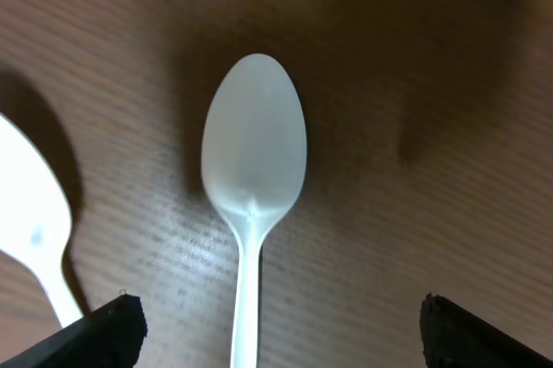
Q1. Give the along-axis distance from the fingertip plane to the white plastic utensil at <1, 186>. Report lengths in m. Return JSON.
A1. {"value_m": 0.039}

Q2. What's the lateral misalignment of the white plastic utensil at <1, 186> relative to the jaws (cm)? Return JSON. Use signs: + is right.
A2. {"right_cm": -9.7}

